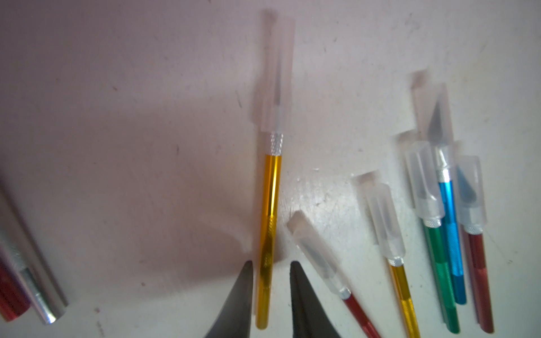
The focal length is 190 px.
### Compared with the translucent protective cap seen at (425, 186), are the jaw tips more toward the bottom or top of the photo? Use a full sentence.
The jaw tips are nearer the bottom of the photo than the translucent protective cap seen at (425, 186).

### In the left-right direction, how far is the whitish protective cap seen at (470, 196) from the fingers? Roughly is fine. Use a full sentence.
The side-to-side move that centers the gripper on the whitish protective cap seen at (470, 196) is 112 mm to the right.

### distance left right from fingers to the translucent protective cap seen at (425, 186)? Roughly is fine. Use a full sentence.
Lining my fingers up with the translucent protective cap seen at (425, 186) takes a sideways move of 82 mm to the right.

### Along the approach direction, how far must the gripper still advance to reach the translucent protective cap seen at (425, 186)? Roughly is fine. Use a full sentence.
Counting only the direction the gripper points, the translucent protective cap seen at (425, 186) is ahead of the jaw tips by 23 mm.

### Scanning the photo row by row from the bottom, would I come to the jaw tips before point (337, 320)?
No.

